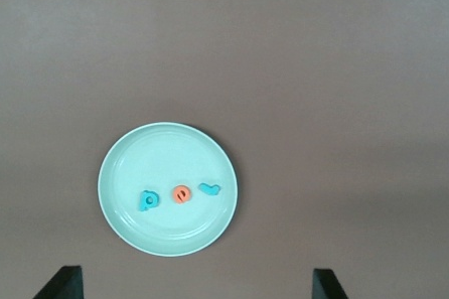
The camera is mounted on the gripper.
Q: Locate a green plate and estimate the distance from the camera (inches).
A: (154, 155), 22.1 inches
